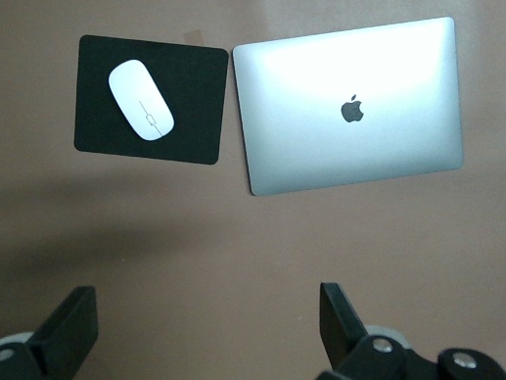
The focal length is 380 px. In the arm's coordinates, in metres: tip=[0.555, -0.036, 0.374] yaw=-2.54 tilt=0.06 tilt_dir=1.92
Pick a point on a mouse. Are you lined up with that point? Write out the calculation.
Mouse: at (140, 101)
Going straight down, the gripper lands at: (230, 154)
Error right in the image: about -0.119 m
Error up in the image: about 0.077 m
Image right, in the arm's axes = (cos(yaw), sin(yaw)) = (cos(-2.54), sin(-2.54)) = (-0.824, -0.566)
Image up, in the arm's axes = (-sin(yaw), cos(yaw)) = (0.566, -0.824)
Move = error right * image right + error up * image up = -0.119 * (-0.824, -0.566) + 0.077 * (0.566, -0.824) = (0.142, 0.004) m
Target = tip + move = (0.555, -0.036) + (0.142, 0.004) = (0.697, -0.032) m
Distance to move = sqrt(0.142^2 + 0.004^2) = 0.142 m
Lined up (within 0.02 m)? 0.142 >= 0.02, so no
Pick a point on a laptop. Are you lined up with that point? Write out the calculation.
Laptop: at (349, 106)
Going straight down, the gripper lands at: (230, 154)
Error right in the image: about 0.166 m
Error up in the image: about 0.065 m
Image right, in the arm's axes = (cos(yaw), sin(yaw)) = (cos(-2.54), sin(-2.54)) = (-0.824, -0.566)
Image up, in the arm's axes = (-sin(yaw), cos(yaw)) = (0.566, -0.824)
Move = error right * image right + error up * image up = 0.166 * (-0.824, -0.566) + 0.065 * (0.566, -0.824) = (-0.100, -0.148) m
Target = tip + move = (0.555, -0.036) + (-0.100, -0.148) = (0.455, -0.184) m
Distance to move = sqrt((-0.100)^2 + (-0.148)^2) = 0.179 m
Lined up (within 0.02 m)? 0.179 >= 0.02, so no
